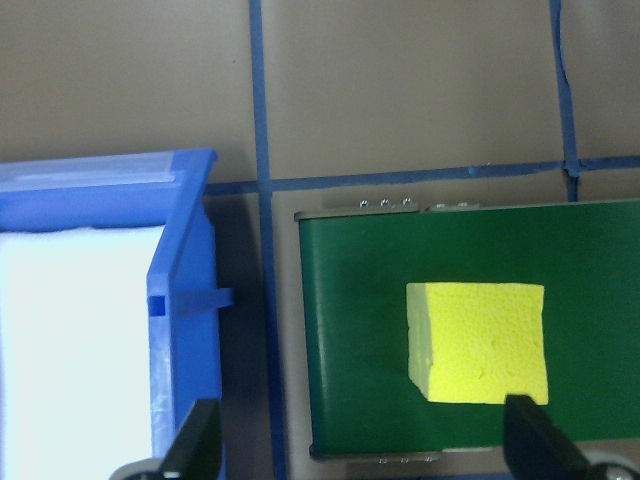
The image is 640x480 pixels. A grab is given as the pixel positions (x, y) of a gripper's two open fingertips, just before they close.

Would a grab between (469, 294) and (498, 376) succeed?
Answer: No

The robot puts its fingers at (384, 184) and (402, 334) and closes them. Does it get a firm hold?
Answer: No

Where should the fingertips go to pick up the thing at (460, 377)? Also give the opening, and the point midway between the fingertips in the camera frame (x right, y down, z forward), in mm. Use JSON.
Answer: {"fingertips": [[462, 259], [484, 412]], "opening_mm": 87, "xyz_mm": [85, 54, 265]}

